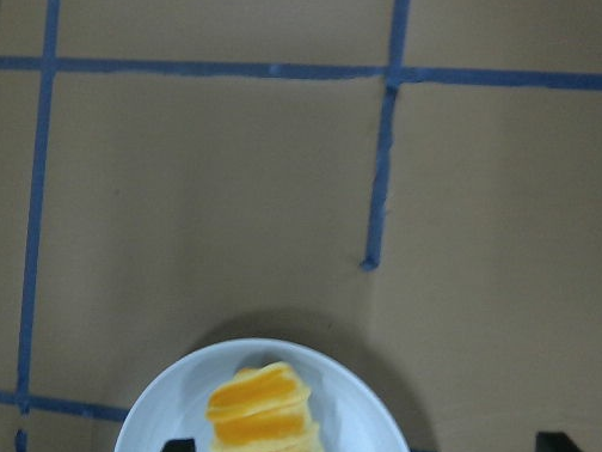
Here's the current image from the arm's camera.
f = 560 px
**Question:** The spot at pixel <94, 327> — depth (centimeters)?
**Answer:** about 39.5 cm

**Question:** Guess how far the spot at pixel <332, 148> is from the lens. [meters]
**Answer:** about 0.363 m

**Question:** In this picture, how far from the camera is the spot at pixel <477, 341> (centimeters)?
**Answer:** about 34.1 cm

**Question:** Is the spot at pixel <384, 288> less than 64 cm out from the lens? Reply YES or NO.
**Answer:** YES

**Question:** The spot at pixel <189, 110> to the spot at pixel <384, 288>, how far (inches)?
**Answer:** about 7.0 in

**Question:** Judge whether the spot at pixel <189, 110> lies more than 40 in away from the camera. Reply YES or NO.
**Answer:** NO

